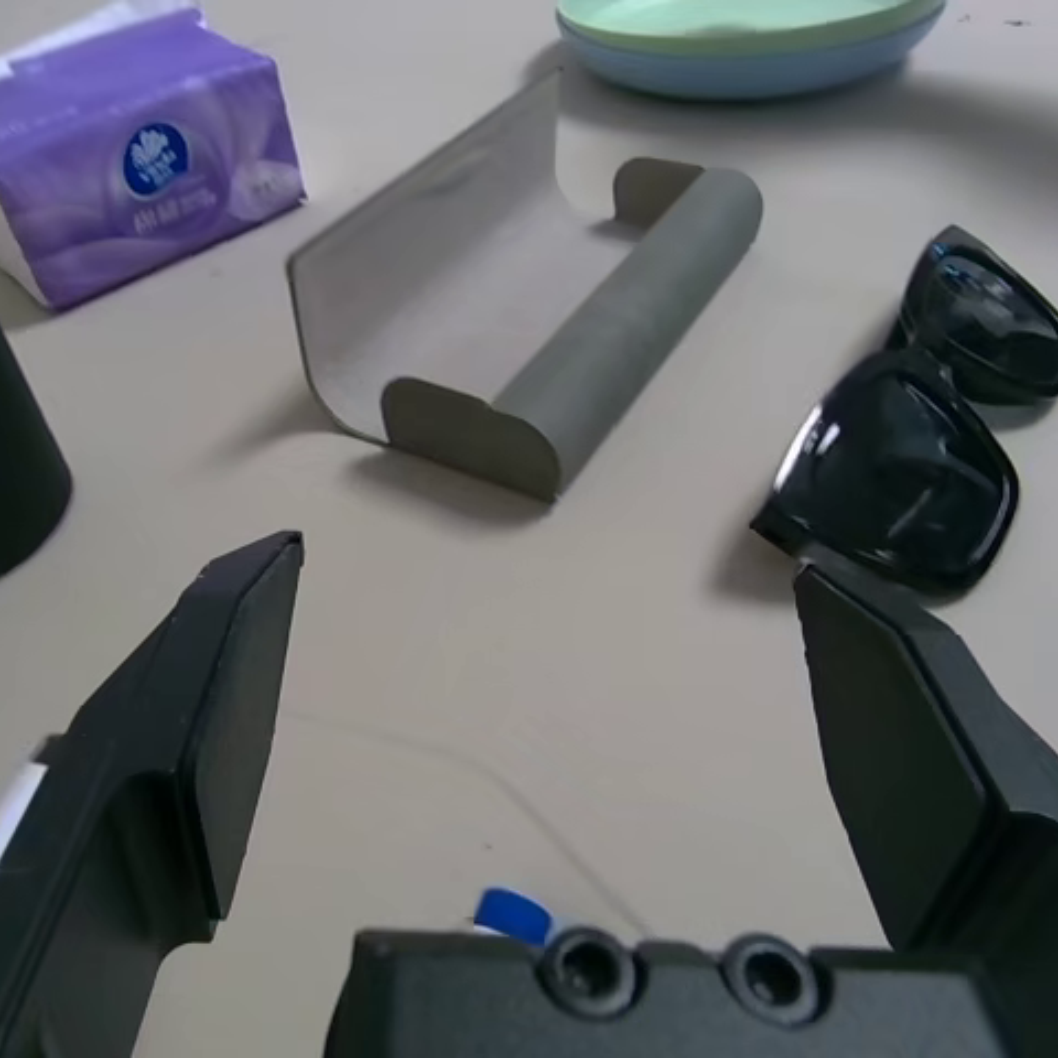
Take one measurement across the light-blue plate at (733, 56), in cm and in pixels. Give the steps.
True size: about 15.3 cm
Endpoints: (581, 61), (910, 51)
Size in pixels = sqrt((910 - 581)^2 + (61 - 51)^2) = 329 px
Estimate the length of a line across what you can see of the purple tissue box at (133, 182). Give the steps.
True size: about 8.5 cm
Endpoints: (74, 45), (166, 260)
Size in pixels = sqrt((166 - 74)^2 + (260 - 45)^2) = 234 px
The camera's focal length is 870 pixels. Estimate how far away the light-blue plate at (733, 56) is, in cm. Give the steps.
Depth = focal length * true size / size in pixels = 870 * 15.3 / 329 = 40.5 cm
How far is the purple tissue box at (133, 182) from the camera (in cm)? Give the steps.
Depth = focal length * true size / size in pixels = 870 * 8.5 / 234 = 31.6 cm
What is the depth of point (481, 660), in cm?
20.2
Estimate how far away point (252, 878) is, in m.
0.170
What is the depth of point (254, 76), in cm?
33.4
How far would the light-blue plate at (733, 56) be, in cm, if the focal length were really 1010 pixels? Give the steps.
Depth = focal length * true size / size in pixels = 1010 * 15.3 / 329 = 47.0 cm
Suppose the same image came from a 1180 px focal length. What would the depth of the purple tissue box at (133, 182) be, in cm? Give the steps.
Depth = focal length * true size / size in pixels = 1180 * 8.5 / 234 = 42.9 cm
